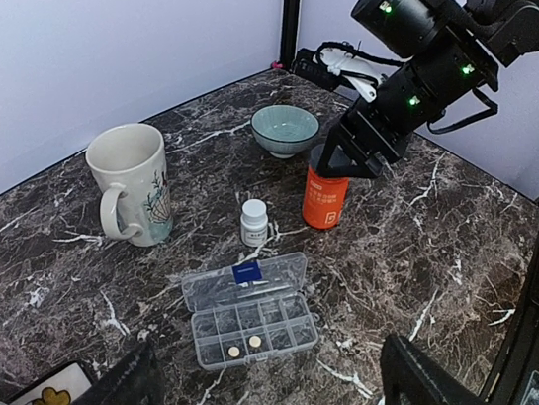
[request] After rotating the image 360 degrees, does the orange bottle at x=325, y=194 appear to the left of the cream patterned mug at x=126, y=157?
[reply] no
[request] Which way should the gripper move sideways to bump into the orange bottle at x=325, y=194, left or right, from the camera's view?
[reply] right
[request] Is the gripper's left side, from the camera's view, the side facing the cream patterned mug at x=126, y=157?
[reply] yes
